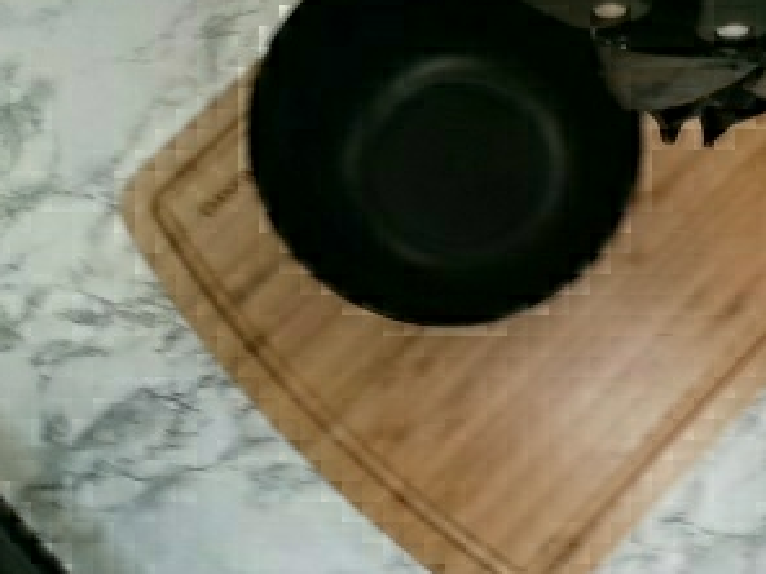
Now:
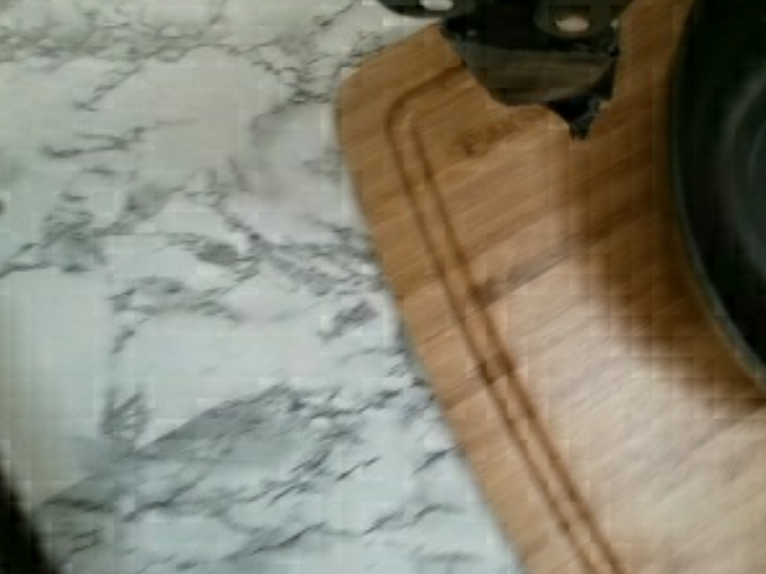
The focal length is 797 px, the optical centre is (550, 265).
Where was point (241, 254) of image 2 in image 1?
[100, 314]
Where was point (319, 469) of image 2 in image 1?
[179, 433]
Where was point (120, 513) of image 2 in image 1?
[66, 486]
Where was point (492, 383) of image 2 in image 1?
[258, 353]
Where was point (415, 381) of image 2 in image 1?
[221, 366]
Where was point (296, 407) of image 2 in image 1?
[155, 398]
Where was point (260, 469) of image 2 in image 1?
[143, 441]
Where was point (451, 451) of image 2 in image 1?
[254, 405]
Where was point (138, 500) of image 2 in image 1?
[74, 476]
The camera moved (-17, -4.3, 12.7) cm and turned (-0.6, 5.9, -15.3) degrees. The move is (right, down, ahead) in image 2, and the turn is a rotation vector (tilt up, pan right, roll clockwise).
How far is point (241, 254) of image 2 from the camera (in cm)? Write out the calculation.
Same point in image 1: (100, 314)
Lens distortion: small
Corrected for the turn = (100, 314) rotated by (0.6, -5.9, 15.3) degrees = (-10, 169)
Disparity in x = -10 − 241 = -251 px
Pixels from centre = -10 − 550 = -560 px
Depth = (focal length × move right − pixels from centre × move ahead) ÷ disparity = (797 × (-17) − (-560) × 12.7) ÷ (-251) = (-13549 − (-7112)) ÷ (-251) = -6437 ÷ (-251) = 25.6 cm
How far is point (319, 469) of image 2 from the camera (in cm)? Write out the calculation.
Same point in image 1: (179, 433)
Lens distortion: small
Corrected for the turn = (179, 433) rotated by (0.6, -5.9, 15.3) degrees = (43, 313)
Disparity in x = 43 − 319 = -276 px
Pixels from centre = 43 − 550 = -507 px
Depth = (focal length × move right − pixels from centre × move ahead) ÷ disparity = (797 × (-17) − (-507) × 12.7) ÷ (-276) = (-13549 − (-6438.9)) ÷ (-276) = -7110.1 ÷ (-276) = 25.8 cm
